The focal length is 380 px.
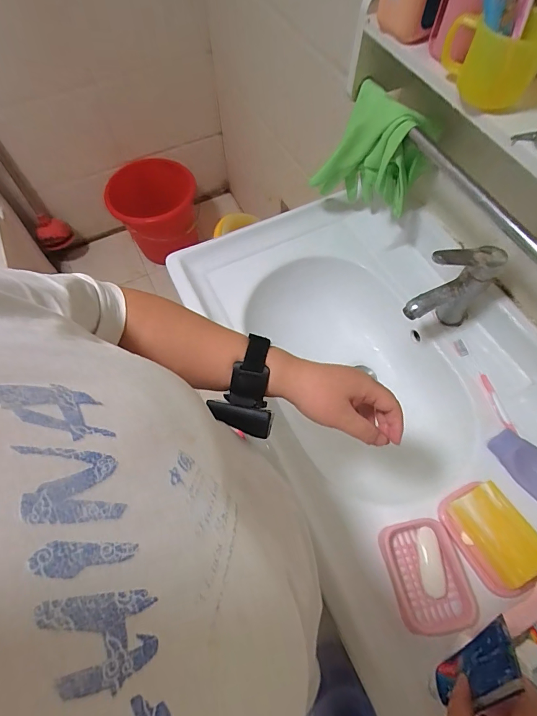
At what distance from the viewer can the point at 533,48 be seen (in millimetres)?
345

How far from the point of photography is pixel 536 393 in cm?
57.7

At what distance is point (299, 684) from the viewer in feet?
0.666

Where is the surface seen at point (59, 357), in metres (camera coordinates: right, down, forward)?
(-0.116, 0.000, 0.210)

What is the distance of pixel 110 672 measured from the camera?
0.144 metres

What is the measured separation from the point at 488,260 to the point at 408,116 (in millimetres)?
222

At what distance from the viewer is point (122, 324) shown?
0.331 m

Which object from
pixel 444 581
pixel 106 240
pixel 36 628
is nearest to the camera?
pixel 36 628

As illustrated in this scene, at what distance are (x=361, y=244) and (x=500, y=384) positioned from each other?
345 millimetres

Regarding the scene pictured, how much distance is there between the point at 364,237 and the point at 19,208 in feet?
4.690

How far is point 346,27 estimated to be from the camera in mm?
904

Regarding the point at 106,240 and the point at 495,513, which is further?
the point at 106,240

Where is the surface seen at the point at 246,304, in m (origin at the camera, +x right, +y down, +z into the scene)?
(-0.043, -0.106, 0.743)

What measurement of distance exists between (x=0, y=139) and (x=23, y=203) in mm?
226

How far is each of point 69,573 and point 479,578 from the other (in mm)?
518

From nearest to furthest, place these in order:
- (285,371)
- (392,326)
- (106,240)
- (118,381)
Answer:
(118,381) < (285,371) < (392,326) < (106,240)

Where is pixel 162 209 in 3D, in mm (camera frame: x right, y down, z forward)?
(-380, -534, 1357)

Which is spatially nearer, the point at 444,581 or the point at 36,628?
the point at 36,628

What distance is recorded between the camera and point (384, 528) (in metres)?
0.520

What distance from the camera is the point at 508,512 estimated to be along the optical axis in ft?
1.628

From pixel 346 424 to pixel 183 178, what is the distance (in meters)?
1.225

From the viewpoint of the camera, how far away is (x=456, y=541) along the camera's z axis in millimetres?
505

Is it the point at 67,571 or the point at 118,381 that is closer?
the point at 67,571
